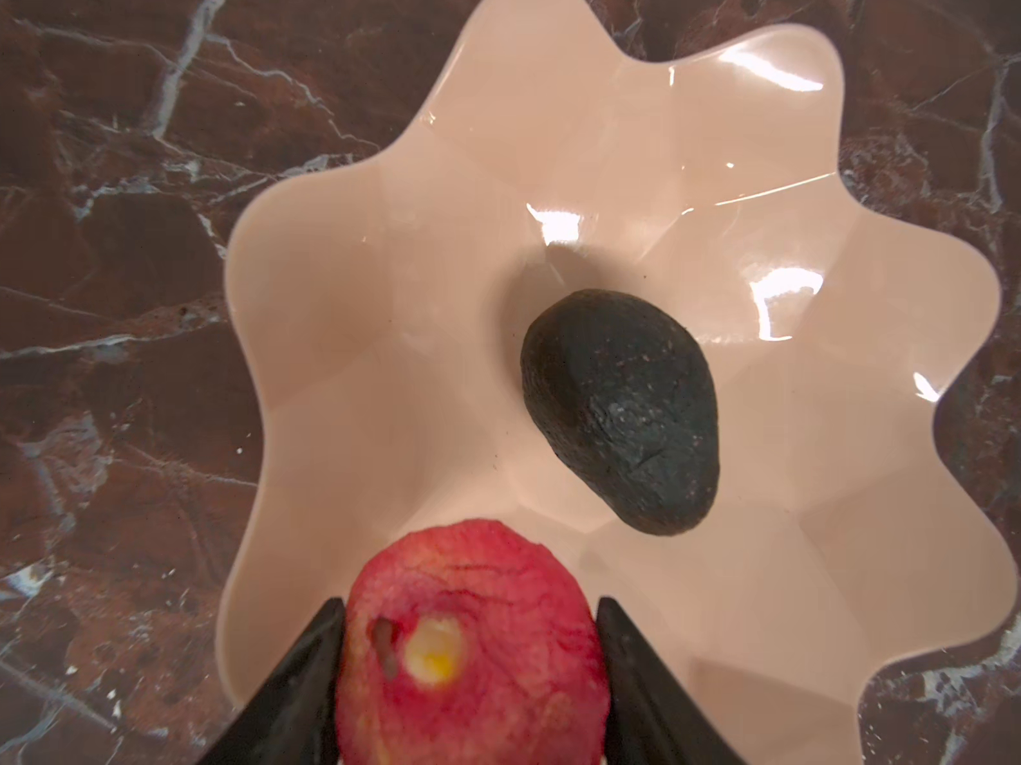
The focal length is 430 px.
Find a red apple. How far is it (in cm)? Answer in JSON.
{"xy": [472, 654], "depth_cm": 7.5}
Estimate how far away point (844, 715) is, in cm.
14.6
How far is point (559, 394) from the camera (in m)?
0.138
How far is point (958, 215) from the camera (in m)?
0.236
